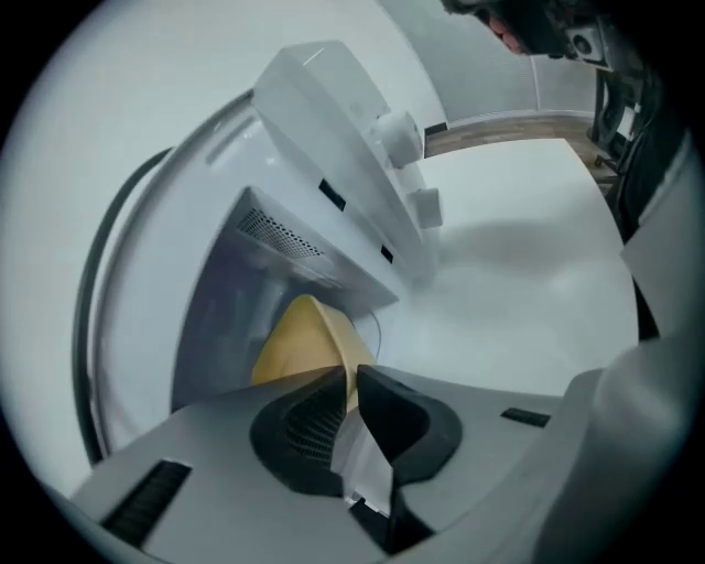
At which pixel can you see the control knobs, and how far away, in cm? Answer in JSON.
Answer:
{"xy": [399, 138], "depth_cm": 9.4}

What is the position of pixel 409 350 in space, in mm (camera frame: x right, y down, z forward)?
(74, 92, 205)

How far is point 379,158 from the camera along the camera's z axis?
0.101 meters

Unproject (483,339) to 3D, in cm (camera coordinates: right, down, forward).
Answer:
(14.7, 6.6, 15.4)

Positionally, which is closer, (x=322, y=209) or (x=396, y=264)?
(x=322, y=209)

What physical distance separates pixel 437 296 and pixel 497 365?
108mm

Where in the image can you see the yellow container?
(303,343)

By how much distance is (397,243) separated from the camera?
160mm

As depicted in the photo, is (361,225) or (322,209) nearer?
(322,209)

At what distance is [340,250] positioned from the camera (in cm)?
12.0

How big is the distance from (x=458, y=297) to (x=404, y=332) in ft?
0.266

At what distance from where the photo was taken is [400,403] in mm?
65

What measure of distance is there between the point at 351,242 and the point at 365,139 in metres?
0.075

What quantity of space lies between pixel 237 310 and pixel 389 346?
0.238 m

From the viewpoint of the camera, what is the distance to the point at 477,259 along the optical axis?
0.185m

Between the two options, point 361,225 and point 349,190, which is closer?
point 349,190

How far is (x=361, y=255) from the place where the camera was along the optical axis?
136mm

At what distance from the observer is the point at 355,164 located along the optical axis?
98mm

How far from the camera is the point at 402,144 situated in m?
0.097
